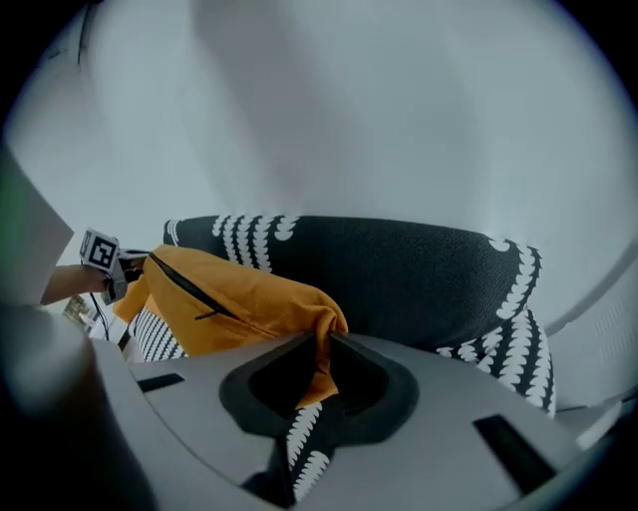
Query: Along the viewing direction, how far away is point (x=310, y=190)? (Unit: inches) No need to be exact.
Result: 10 inches.
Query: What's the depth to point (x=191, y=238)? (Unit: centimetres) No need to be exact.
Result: 48 centimetres.
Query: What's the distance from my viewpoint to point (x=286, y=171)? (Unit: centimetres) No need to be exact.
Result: 25 centimetres.
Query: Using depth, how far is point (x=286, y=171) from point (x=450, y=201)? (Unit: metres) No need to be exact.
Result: 0.27 metres.
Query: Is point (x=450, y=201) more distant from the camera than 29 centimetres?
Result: Nope.
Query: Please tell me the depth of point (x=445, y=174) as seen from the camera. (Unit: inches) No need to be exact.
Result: 6 inches.
